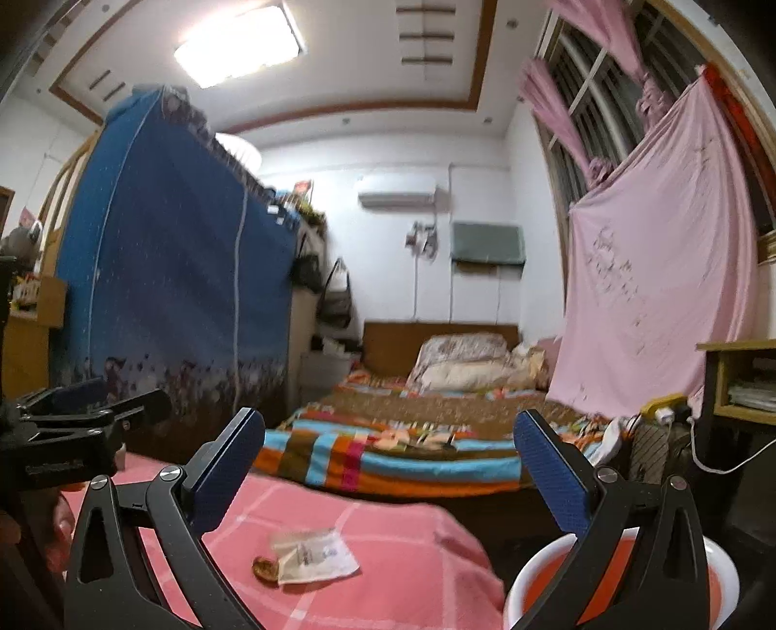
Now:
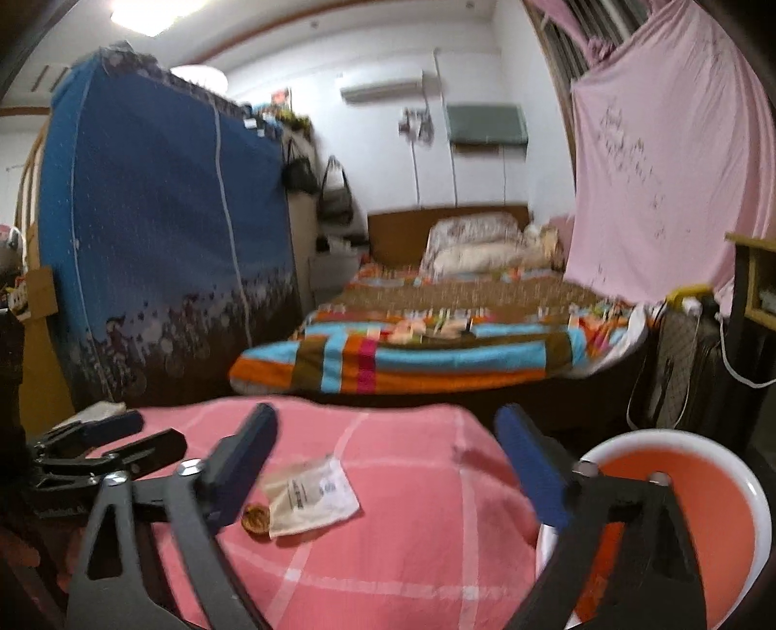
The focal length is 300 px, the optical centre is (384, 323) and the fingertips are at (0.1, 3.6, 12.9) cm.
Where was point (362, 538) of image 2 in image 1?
[360, 590]
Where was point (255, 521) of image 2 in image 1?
[264, 570]
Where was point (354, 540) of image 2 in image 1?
[353, 591]
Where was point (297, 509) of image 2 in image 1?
[303, 565]
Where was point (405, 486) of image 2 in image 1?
[396, 556]
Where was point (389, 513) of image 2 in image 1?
[383, 574]
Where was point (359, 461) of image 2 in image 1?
[356, 535]
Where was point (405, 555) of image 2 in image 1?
[396, 604]
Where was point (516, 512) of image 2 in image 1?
[486, 585]
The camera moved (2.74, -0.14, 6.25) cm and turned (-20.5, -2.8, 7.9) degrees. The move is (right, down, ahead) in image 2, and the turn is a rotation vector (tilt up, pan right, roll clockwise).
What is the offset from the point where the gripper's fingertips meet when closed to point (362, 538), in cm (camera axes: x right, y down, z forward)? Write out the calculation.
Match in image 1: (360, 590)
Lens distortion: too large to triangulate
Estimated depth ≈ 14.7 cm
Right of the camera ≈ -1.3 cm
Down from the camera ≈ 13.0 cm
Offset = (right, down, depth) − fingertips = (-1.3, 13.0, 14.7) − (0.1, 3.6, 12.9) = (-1.4, 9.4, 1.8) cm
Is that point where the fingertips would close? no
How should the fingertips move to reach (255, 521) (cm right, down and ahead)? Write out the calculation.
Match in image 1: (264, 570)
Lens distortion: too large to triangulate
Estimated depth ≈ 15.8 cm
Right of the camera ≈ -8.8 cm
Down from the camera ≈ 13.6 cm
Offset = (right, down, depth) − fingertips = (-8.8, 13.6, 15.8) − (0.1, 3.6, 12.9) = (-8.9, 10.0, 2.9) cm
Is that point where the fingertips would close? no
